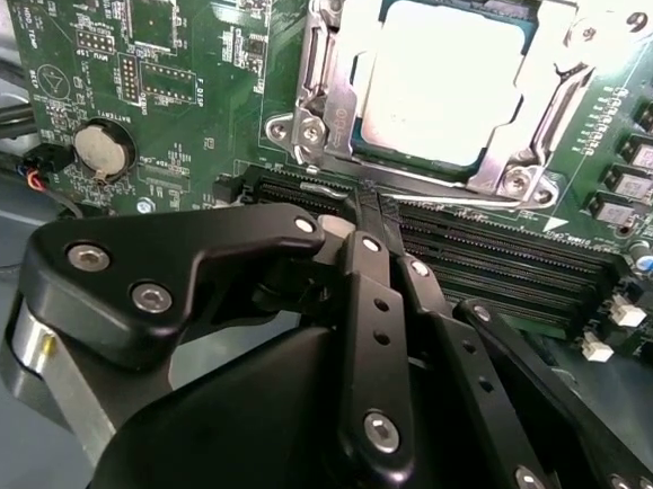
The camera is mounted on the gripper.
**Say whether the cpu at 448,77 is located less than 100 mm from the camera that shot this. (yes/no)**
No.

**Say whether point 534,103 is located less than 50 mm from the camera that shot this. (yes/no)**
No.

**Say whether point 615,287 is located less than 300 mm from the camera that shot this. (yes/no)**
Yes.

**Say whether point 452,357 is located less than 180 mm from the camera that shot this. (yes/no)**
Yes.

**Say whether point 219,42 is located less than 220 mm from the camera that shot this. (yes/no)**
Yes.

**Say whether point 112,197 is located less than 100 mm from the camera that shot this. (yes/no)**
No.

